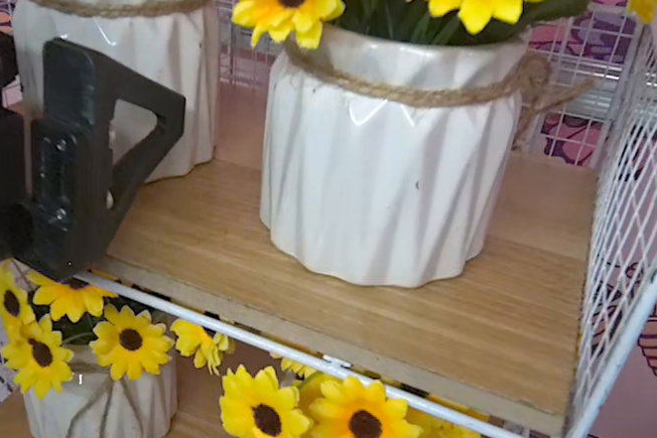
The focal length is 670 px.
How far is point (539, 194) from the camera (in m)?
0.312
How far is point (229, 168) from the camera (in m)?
0.312
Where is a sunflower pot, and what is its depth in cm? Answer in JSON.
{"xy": [381, 182], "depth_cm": 22.0}
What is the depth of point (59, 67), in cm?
19.5
